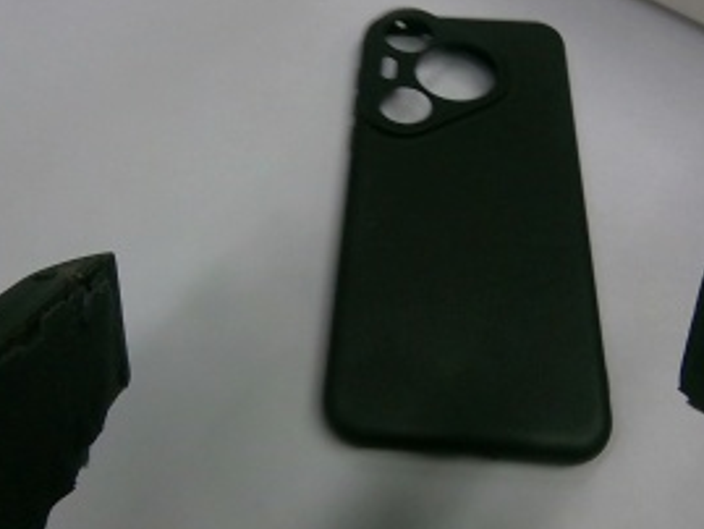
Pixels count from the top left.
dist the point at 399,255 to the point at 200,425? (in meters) Around 0.075m, point to point.
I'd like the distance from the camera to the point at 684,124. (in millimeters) Roughly 206mm from the viewpoint.
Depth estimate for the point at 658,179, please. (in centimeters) I'd estimate 19.5cm.
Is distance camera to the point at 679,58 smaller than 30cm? Yes
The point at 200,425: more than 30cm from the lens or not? No
